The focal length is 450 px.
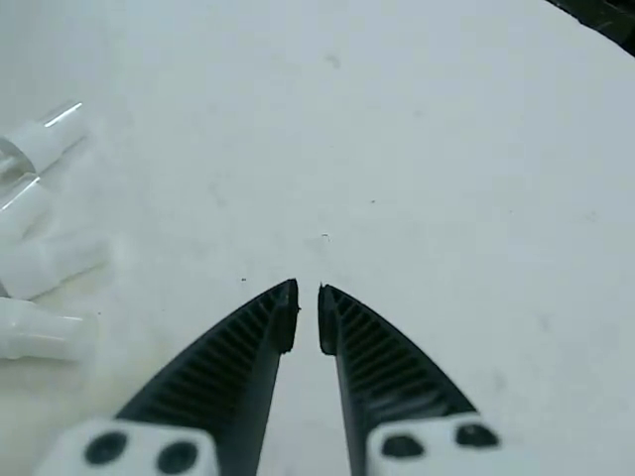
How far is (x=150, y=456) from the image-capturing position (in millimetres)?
69

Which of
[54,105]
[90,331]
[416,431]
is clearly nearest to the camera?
[416,431]

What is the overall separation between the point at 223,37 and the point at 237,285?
0.195 m

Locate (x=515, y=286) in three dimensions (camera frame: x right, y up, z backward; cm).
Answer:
(9.6, -2.5, -23.0)

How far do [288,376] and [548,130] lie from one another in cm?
24.1

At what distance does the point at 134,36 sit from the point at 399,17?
0.200m

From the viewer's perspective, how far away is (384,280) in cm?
22.3

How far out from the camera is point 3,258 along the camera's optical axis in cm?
18.4

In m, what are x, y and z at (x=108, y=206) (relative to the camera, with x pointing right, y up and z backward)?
(-0.110, 0.016, -0.225)

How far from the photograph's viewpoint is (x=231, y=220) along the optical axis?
0.755 feet

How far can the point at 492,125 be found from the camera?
30.0 cm

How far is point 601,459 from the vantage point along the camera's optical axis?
18.6 centimetres

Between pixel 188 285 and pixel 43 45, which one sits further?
pixel 43 45

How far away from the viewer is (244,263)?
0.217m

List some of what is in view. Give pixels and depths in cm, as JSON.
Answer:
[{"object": "table", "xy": [446, 149], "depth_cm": 28.2}]

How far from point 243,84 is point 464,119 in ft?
0.484

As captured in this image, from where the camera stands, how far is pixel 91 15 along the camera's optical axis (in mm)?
306

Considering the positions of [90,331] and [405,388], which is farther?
[90,331]
